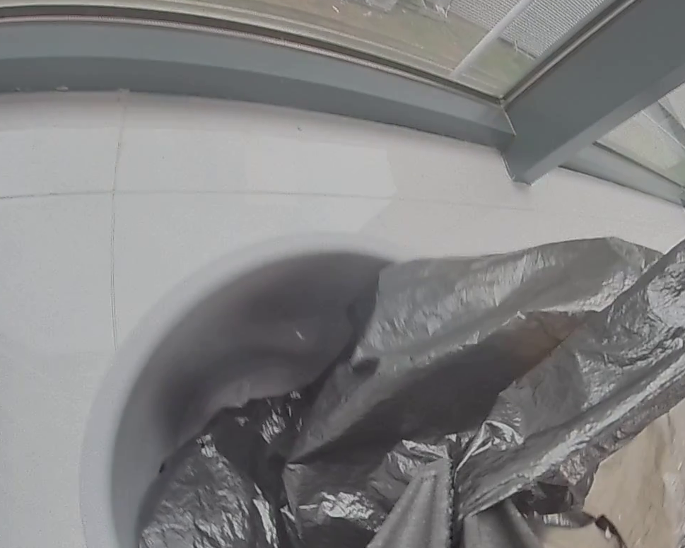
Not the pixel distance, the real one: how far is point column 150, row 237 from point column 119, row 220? 3.9 centimetres.
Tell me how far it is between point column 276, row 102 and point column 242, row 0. 14.9 centimetres.
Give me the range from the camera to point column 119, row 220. 37.2 centimetres.
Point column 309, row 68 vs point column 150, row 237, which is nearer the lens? Point column 150, row 237.
